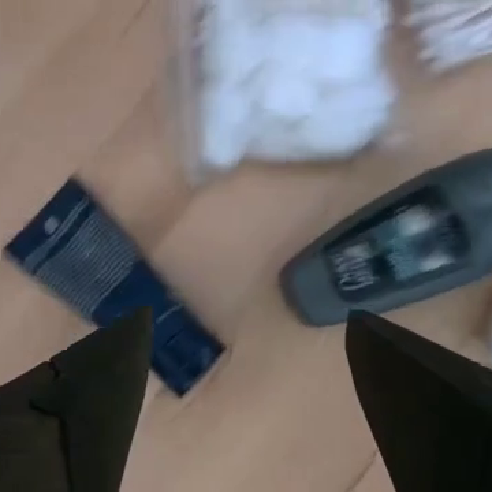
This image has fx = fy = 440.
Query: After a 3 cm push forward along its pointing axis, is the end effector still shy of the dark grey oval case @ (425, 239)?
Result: Yes.
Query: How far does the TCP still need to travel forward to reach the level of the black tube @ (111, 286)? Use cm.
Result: Approx. 7 cm.
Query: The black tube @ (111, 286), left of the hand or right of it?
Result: Left.
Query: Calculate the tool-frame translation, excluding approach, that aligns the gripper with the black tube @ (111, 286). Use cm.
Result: 5 cm left / 2 cm down.
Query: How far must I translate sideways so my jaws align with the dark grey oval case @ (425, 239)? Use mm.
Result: 66 mm right.
